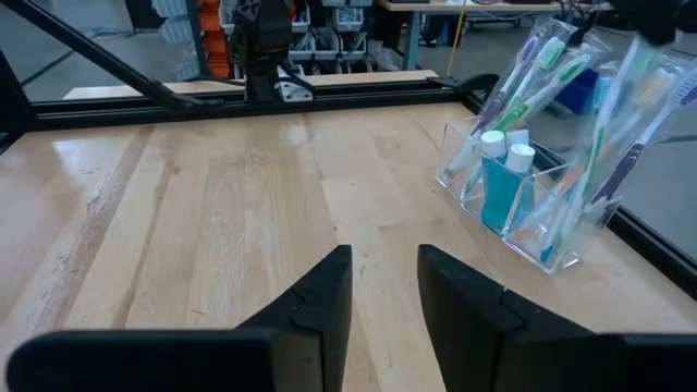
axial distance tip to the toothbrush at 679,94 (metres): 0.177
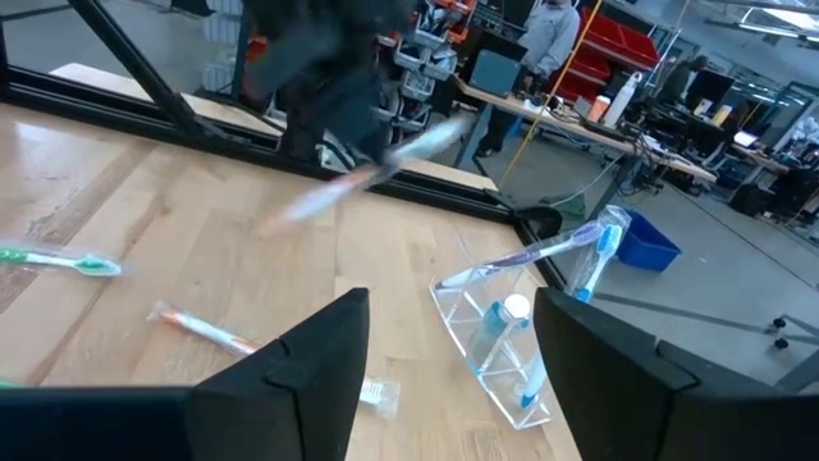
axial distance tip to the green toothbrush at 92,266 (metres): 0.202
